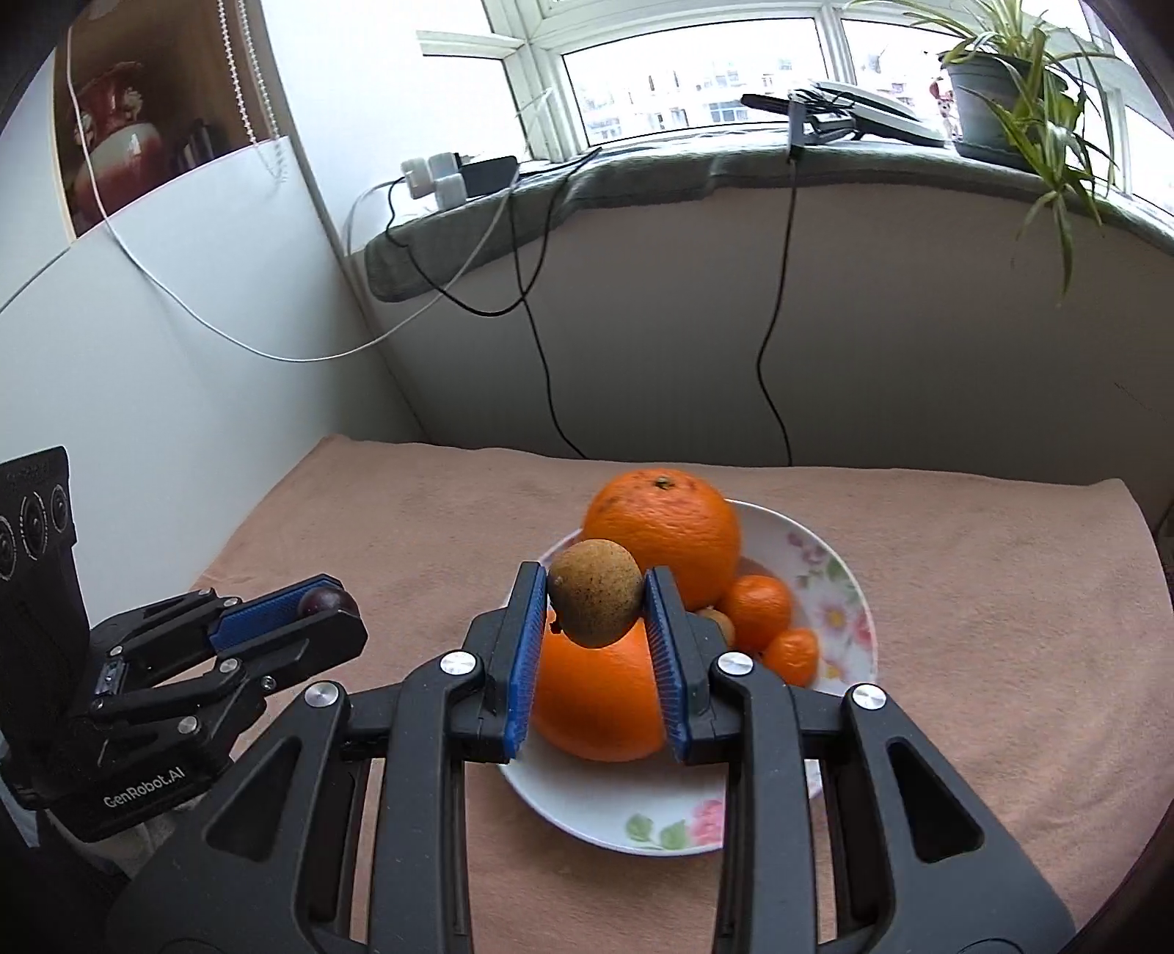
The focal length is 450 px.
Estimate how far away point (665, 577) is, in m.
0.115
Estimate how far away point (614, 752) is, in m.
0.146
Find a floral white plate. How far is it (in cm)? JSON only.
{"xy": [844, 588], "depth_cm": 17.9}
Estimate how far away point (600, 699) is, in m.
0.146
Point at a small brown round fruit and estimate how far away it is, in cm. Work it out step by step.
Location: (596, 602)
Edge pixels: (595, 539), (595, 649)
Size in the image = 649 - 539 = 110 px
Actual size ≈ 3.0 cm
Depth = focal length * actual size / size in the image = 450 * 3.0 / 110 = 12.3 cm
